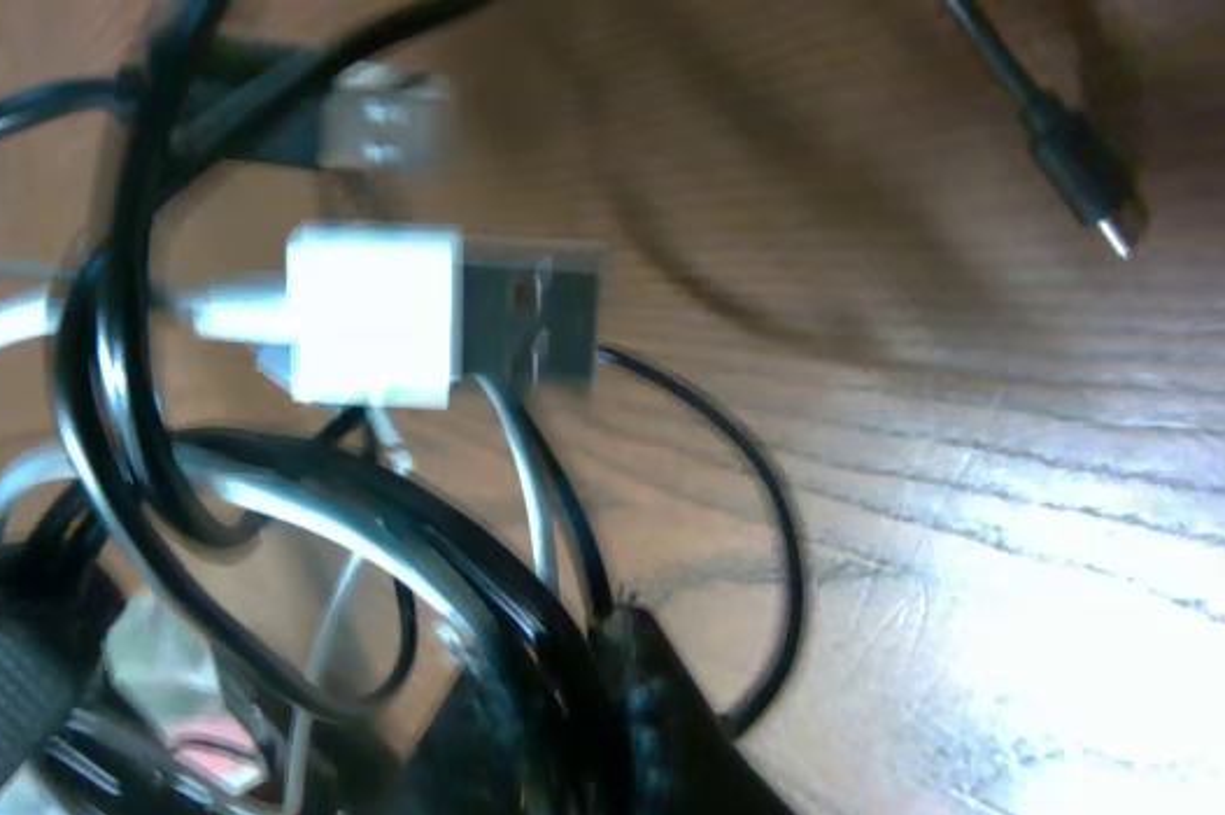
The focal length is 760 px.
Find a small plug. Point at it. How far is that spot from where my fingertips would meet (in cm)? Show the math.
Where the fingertips would meet: pixel (552, 693), depth ≈ 9.5 cm
Small plug: pixel (1086, 171), depth ≈ 12.1 cm
Forward = object depth - fingertip depth = 12.1 - 9.5 = 2.6 cm
Right of the fingertips ≈ 8.6 cm
Down from the fingertips ≈ -7.4 cm
Total distance = √(forward² + right² + down²) = √(2.6² + 8.6² + (-7.4)²) = 11.6 cm
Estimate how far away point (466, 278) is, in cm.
9.6
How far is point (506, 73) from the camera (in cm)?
21.7
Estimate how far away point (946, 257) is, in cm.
14.1
